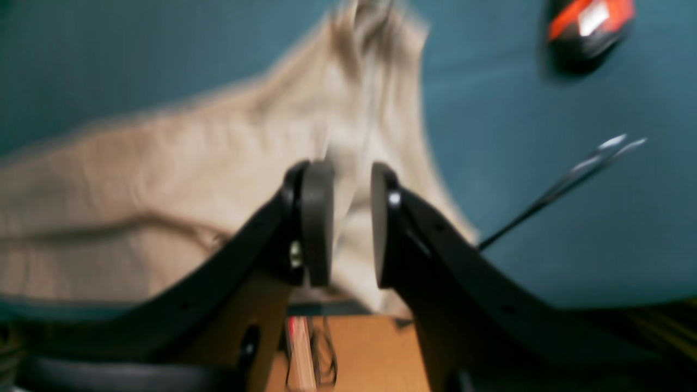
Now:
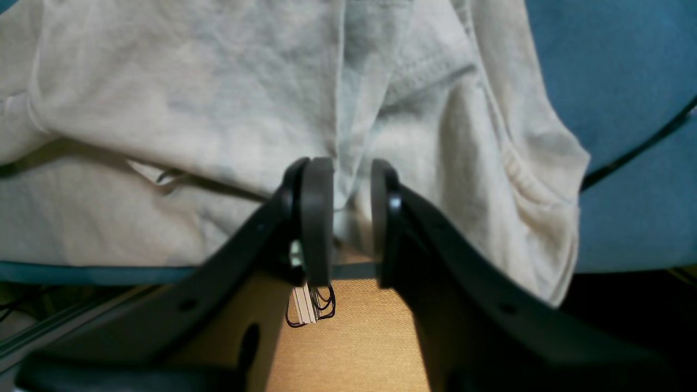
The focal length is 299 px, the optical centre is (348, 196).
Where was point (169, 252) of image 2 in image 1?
hidden
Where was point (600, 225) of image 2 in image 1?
hidden
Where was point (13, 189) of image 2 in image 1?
[104, 249]
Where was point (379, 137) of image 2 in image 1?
[351, 221]
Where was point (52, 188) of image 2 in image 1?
[134, 249]
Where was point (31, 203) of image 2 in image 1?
[116, 259]
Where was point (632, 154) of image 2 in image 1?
[501, 233]
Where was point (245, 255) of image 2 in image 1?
on the gripper
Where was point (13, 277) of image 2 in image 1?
[86, 316]
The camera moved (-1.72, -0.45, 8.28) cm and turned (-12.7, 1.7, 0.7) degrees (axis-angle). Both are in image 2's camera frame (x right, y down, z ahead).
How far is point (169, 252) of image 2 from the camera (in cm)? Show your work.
Match in image 1: hidden, so can't triangulate
Estimated depth ≈ 17.0 cm
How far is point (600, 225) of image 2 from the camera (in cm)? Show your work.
Match in image 1: hidden, so can't triangulate
Estimated depth ≈ 12.2 cm
